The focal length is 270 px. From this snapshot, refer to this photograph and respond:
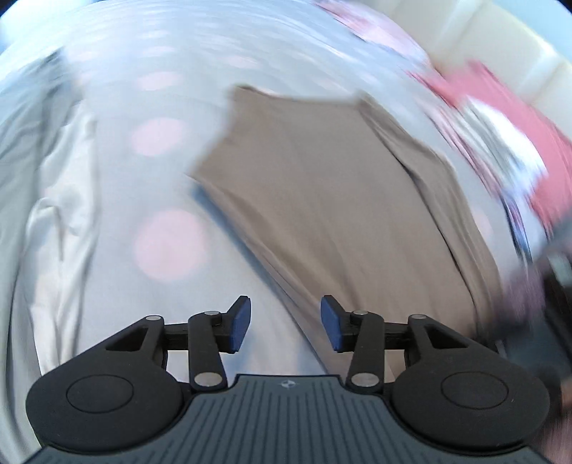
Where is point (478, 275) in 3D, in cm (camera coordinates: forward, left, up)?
(31.7, -27.9, -5.4)

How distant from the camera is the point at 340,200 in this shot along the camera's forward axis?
12.04 inches

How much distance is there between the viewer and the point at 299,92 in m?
0.417

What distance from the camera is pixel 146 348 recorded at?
0.071 m

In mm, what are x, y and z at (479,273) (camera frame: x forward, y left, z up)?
(317, -280, -51)

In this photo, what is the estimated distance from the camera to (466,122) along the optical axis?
476 millimetres

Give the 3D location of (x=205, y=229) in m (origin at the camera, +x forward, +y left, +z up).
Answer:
(0.240, 0.077, 0.009)

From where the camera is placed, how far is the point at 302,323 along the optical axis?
0.218 meters

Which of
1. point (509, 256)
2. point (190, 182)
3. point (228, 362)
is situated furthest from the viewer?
point (509, 256)

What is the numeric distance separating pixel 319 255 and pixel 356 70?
0.566 metres

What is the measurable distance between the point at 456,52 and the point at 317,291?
51.20 inches

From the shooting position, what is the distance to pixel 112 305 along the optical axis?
0.181 metres

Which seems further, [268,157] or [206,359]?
[268,157]

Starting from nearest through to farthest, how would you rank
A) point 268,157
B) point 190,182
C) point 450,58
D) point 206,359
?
1. point 206,359
2. point 190,182
3. point 268,157
4. point 450,58

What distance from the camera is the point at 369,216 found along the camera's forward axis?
0.307 metres

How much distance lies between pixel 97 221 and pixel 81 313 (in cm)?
8.9

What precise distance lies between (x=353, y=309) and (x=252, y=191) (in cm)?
15.1

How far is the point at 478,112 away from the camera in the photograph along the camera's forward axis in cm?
44.1

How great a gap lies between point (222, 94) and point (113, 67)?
9.68 inches

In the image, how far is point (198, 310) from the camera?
203 mm

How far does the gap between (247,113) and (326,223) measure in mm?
195

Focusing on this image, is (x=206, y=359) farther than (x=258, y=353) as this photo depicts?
No

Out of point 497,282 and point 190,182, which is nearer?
point 190,182
